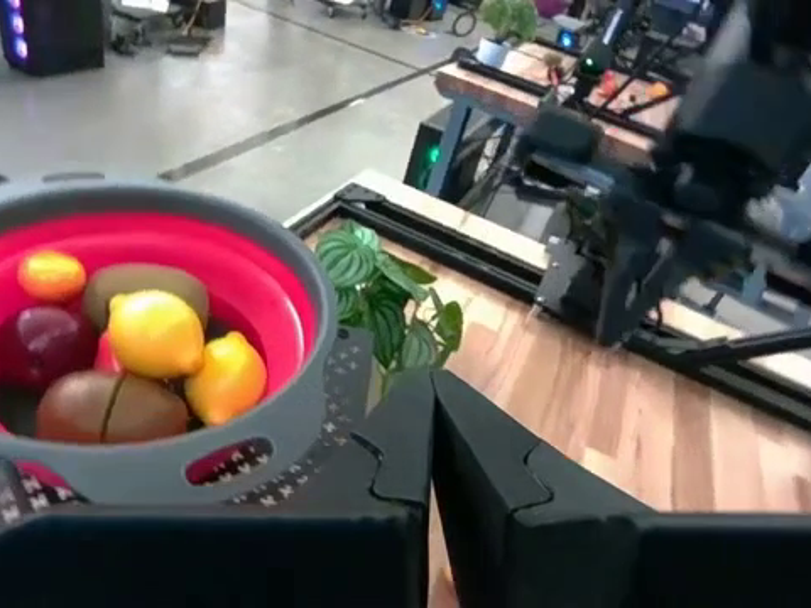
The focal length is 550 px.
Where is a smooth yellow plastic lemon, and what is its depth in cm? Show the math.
Position in the image: (156, 328)
Edges: (108, 334), (203, 334)
Span in pixels = 203 − 108 = 95 px
Physical span ≈ 4.4 cm
Depth = focal length × physical span ÷ span in pixels = 550 × 4.4 ÷ 95 = 25.5 cm
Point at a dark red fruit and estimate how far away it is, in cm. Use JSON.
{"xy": [46, 338], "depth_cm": 27.0}
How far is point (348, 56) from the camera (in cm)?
462.3
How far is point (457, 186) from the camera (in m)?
2.216
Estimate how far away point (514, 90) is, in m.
1.690
